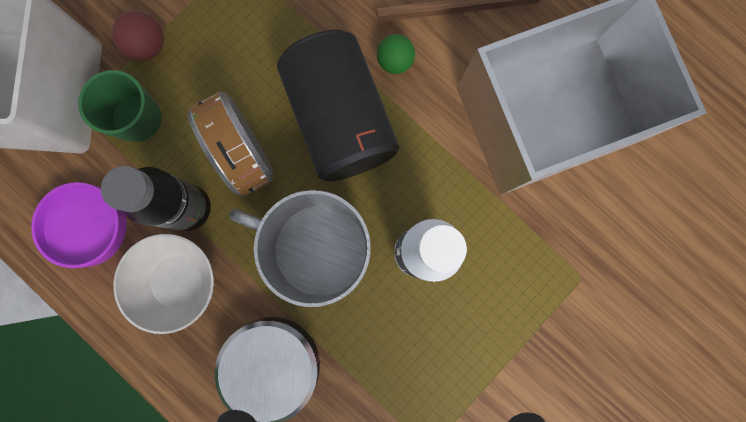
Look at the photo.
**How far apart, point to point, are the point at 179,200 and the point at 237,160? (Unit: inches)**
2.1 inches

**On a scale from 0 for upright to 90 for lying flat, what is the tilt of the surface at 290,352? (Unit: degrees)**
90°

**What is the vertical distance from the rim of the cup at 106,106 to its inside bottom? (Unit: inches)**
1.8 inches

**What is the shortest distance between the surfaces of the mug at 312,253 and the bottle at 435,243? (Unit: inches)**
0.9 inches

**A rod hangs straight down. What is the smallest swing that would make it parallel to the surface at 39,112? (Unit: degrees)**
0°

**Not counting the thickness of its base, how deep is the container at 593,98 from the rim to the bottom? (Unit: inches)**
3.3 inches

